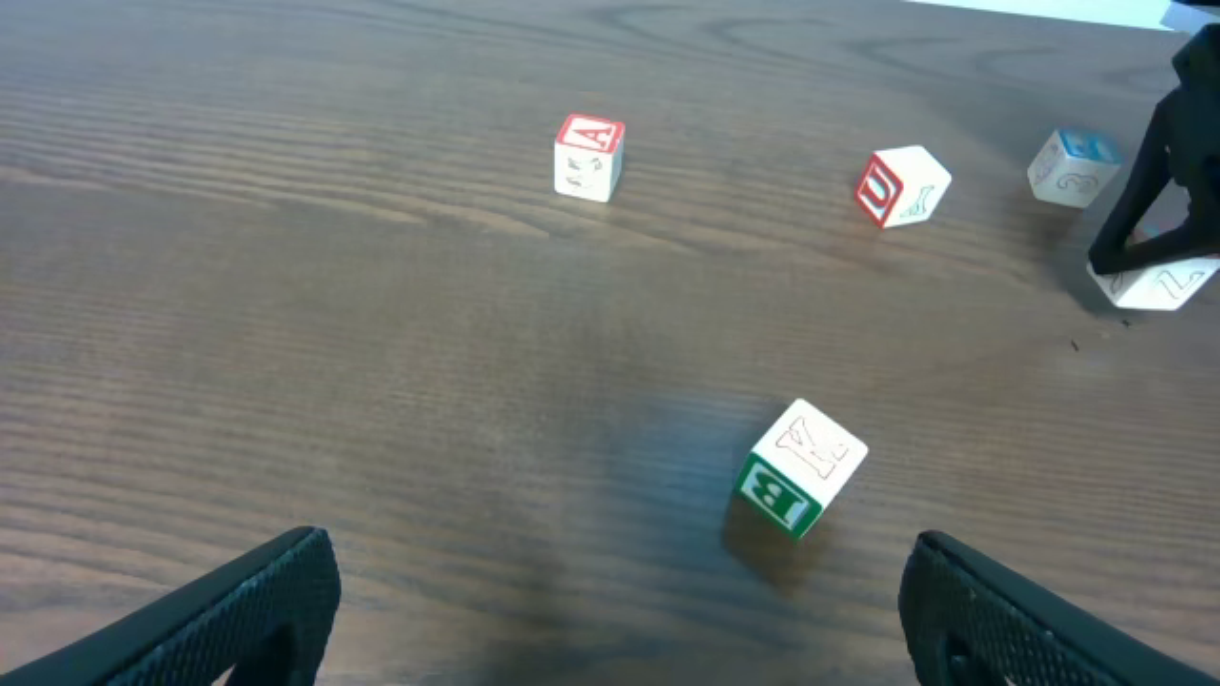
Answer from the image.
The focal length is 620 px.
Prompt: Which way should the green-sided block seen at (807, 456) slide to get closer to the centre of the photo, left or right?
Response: Left

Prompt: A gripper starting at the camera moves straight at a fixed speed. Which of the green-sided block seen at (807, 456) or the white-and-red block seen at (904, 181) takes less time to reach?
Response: The green-sided block

